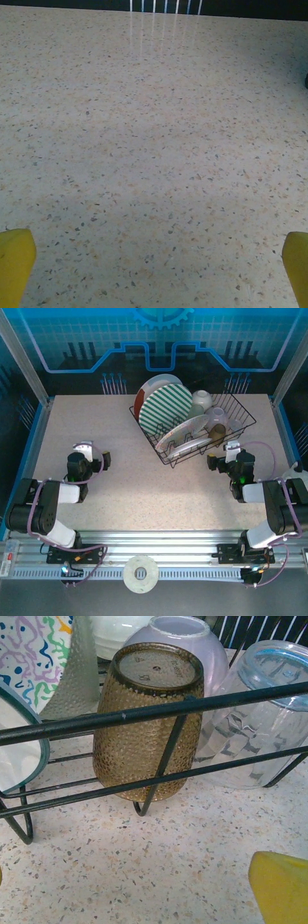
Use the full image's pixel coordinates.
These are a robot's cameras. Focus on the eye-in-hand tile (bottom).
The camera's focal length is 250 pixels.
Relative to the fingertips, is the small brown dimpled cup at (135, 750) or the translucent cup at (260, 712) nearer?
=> the small brown dimpled cup
